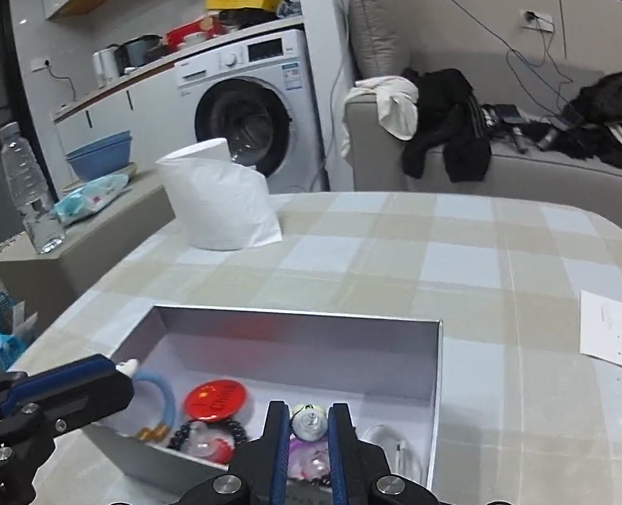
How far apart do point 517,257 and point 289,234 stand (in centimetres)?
25.6

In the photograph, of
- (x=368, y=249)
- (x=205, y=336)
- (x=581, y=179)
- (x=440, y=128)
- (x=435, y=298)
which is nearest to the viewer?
(x=205, y=336)

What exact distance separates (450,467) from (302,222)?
350 millimetres

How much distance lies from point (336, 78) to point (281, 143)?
33.7 cm

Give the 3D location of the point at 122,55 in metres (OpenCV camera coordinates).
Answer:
(-0.986, -1.114, 1.562)

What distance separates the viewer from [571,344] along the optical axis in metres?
0.211

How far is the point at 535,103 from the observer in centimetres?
122.6

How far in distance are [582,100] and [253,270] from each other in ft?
4.770

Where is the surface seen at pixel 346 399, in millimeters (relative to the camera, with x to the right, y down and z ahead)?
(22, 87, 203)

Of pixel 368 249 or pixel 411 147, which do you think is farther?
pixel 411 147

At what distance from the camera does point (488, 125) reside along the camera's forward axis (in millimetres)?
1132

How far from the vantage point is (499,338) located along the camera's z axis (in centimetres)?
23.2

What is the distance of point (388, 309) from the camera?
28.1 centimetres

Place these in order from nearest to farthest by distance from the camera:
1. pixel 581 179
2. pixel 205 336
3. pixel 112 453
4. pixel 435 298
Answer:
pixel 112 453 < pixel 205 336 < pixel 435 298 < pixel 581 179

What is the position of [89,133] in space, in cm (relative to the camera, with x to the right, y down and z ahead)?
(-129.7, -77.0, 180.3)

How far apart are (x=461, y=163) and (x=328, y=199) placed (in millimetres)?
712

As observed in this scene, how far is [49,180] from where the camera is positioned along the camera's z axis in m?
1.865

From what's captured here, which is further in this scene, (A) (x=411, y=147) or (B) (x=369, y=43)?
(B) (x=369, y=43)

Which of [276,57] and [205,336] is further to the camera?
[276,57]

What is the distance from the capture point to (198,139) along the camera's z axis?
151.0 centimetres

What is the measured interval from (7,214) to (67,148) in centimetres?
57.7

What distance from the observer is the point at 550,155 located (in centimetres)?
96.7

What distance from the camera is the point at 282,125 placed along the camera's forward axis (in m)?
1.346
